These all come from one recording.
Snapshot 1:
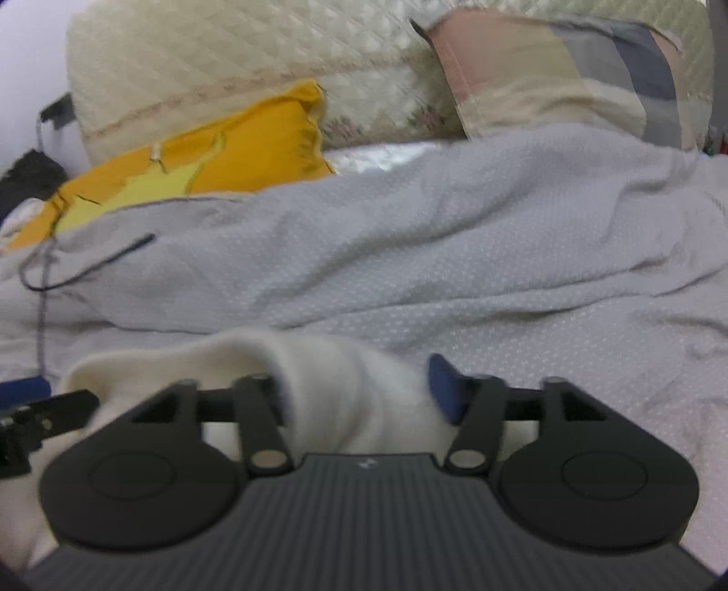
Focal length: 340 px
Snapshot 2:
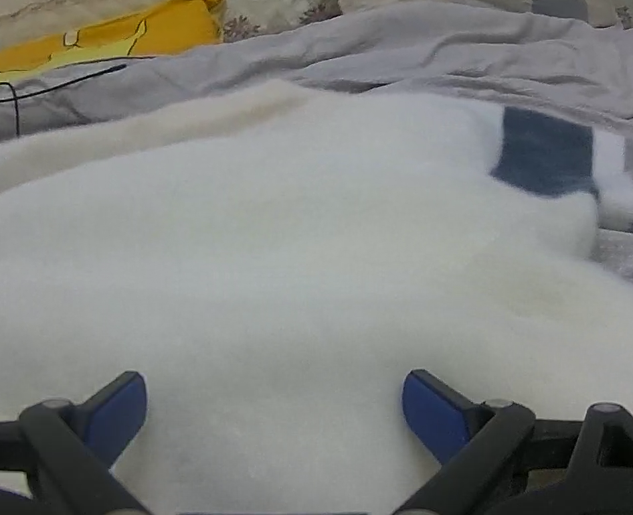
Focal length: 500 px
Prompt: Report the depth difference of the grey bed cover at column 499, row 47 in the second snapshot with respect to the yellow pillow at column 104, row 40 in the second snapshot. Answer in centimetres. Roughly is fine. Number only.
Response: -11

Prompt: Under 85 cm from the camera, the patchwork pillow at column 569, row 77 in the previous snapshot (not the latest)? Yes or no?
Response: yes

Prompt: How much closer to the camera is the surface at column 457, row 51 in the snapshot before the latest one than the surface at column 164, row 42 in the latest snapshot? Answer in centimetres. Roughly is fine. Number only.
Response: 26

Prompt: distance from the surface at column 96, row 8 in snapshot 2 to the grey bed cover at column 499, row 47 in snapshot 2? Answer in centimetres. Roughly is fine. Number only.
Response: 79

